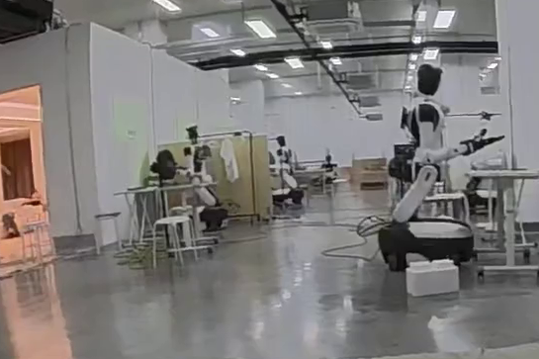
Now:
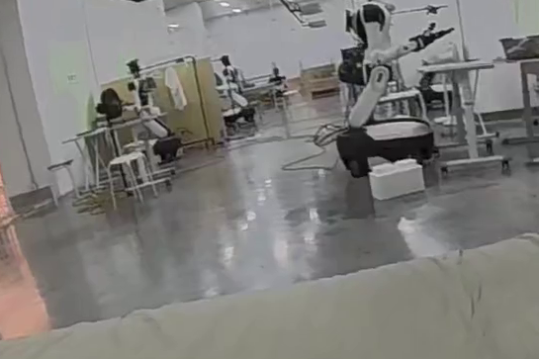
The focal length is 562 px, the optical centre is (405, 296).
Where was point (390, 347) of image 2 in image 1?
out of view
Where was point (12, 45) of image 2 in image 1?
[78, 91]
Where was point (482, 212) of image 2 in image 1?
[512, 318]
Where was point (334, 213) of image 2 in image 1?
[368, 303]
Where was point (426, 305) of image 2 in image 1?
out of view
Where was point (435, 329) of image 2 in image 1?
out of view
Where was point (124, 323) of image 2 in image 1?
out of view
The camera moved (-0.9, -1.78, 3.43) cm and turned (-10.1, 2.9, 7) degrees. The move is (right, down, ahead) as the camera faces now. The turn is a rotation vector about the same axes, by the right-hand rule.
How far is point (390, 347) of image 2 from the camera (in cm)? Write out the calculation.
In image 1: out of view, so can't triangulate
Depth ~ 72.6 cm
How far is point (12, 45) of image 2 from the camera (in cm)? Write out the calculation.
In image 1: (78, 91)
Lens distortion: too large to triangulate
Depth ~ 501.9 cm
